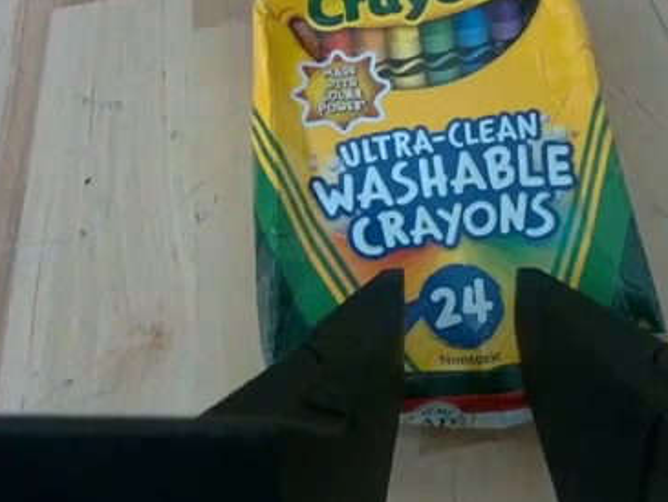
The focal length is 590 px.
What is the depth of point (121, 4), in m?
0.179
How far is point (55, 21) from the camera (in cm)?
17.8
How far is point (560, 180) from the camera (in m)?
0.117
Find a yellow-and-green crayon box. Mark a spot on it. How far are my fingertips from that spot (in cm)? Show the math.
Where the fingertips would meet: at (464, 290), depth ≈ 11.0 cm
Yellow-and-green crayon box: at (438, 173), depth ≈ 12.2 cm
Forward = object depth - fingertip depth = 12.2 - 11.0 = 1.2 cm
Right of the fingertips ≈ -0.4 cm
Down from the fingertips ≈ -2.2 cm
Straight-line distance = √(forward² + right² + down²) = √(1.2² + (-0.4)² + (-2.2)²) = 2.5 cm
